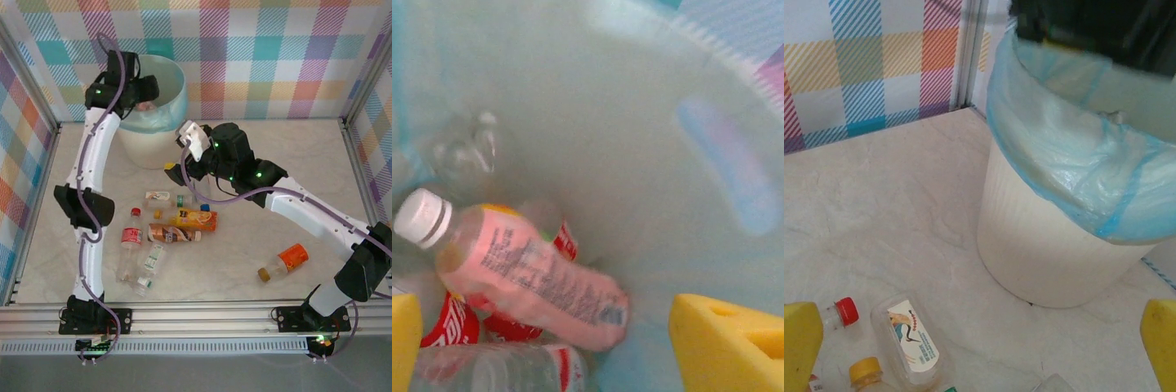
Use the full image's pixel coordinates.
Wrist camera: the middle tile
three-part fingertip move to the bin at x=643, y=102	6.6 centimeters right, 2.0 centimeters up, 15.9 centimeters forward
